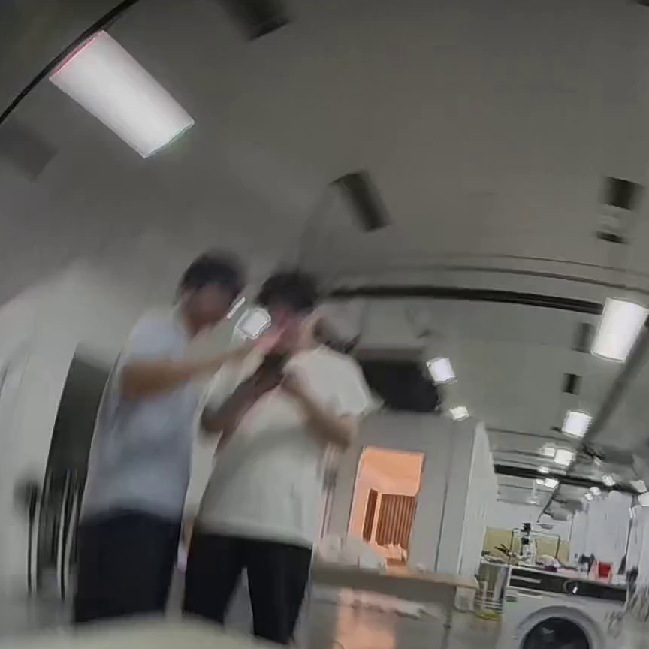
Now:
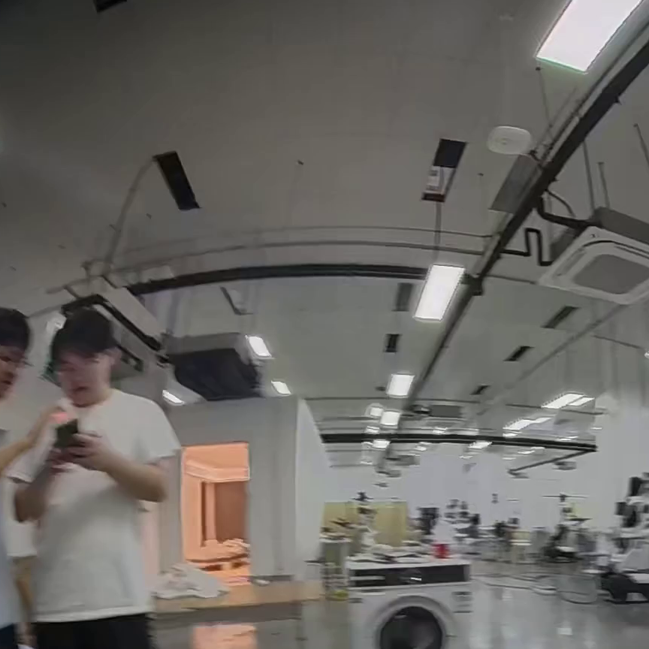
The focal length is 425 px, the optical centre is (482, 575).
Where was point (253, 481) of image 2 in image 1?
[422, 494]
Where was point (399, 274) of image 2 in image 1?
[579, 308]
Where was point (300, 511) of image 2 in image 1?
[465, 525]
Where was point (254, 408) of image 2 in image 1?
[433, 423]
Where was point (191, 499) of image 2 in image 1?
[360, 499]
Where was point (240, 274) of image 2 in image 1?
[428, 293]
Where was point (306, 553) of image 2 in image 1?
[465, 569]
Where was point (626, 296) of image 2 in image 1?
out of view
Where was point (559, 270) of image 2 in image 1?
out of view
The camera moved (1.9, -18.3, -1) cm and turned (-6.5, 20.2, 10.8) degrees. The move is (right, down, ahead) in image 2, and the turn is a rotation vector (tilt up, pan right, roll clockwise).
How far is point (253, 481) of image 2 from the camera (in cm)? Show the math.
Match in image 1: (422, 494)
Lens distortion: too large to triangulate
Estimated depth ≈ 584.6 cm
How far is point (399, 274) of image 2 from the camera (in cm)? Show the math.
Match in image 1: (579, 308)
Lens distortion: too large to triangulate
Estimated depth ≈ 364.6 cm
